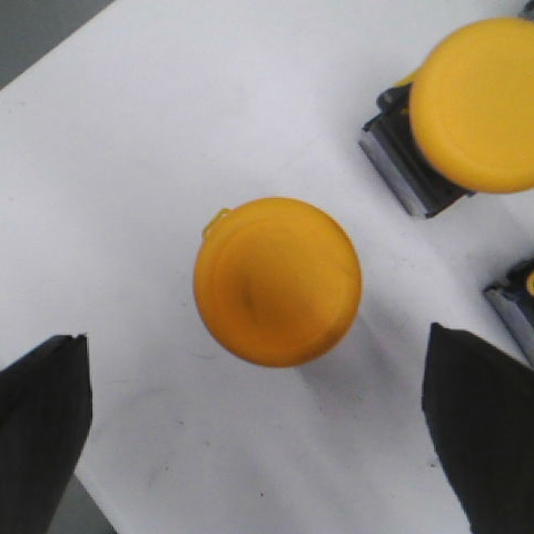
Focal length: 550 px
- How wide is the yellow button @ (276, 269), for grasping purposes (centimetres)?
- Maybe 3.8 cm.
